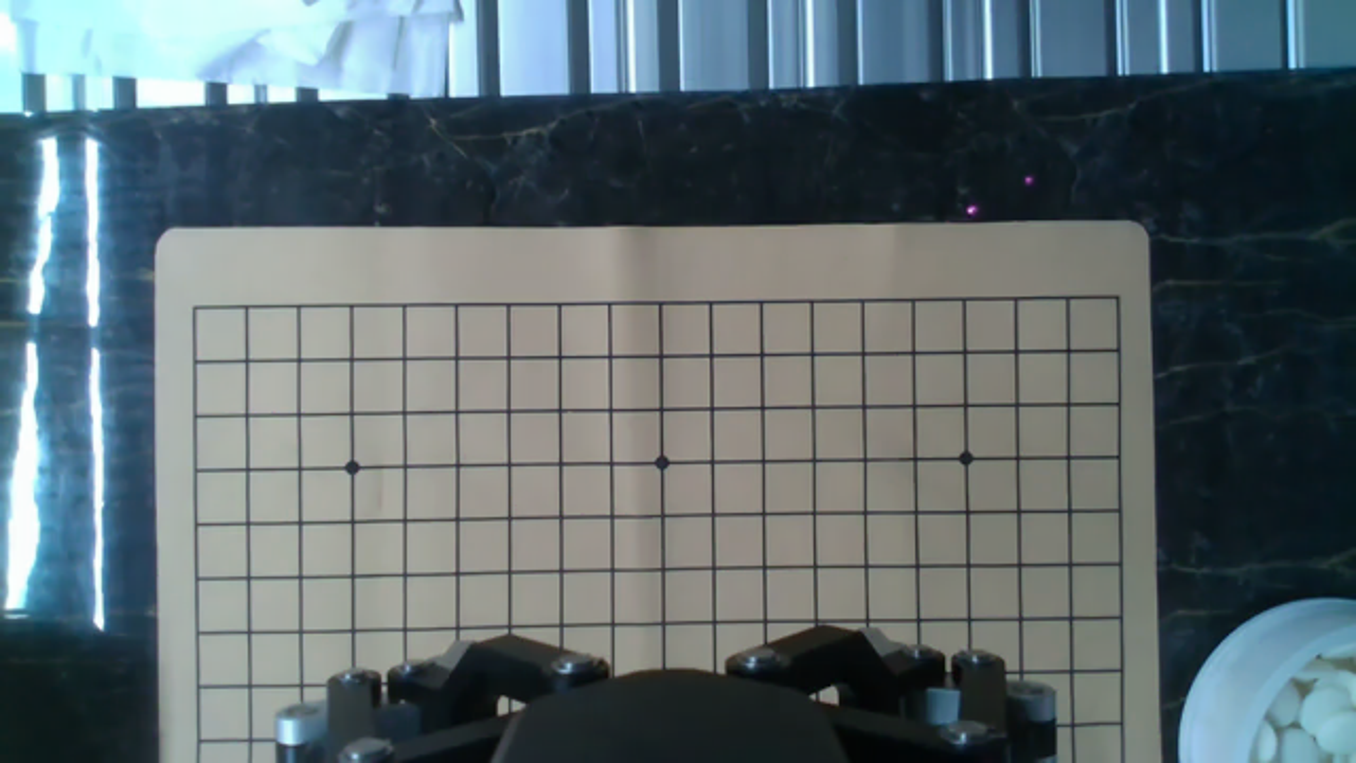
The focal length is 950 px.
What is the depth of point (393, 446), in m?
0.423
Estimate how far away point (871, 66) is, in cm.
43.0
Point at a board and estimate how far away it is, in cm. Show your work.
Location: (634, 268)
Edges: (160, 498), (1151, 491)
Size in pixels = sqrt((1151 - 160)^2 + (498 - 491)^2) = 991 px
Physical size: about 43.8 cm
Depth = focal length * physical size / size in pixels = 950 * 43.8 / 991 = 42.0 cm
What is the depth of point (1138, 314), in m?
0.429
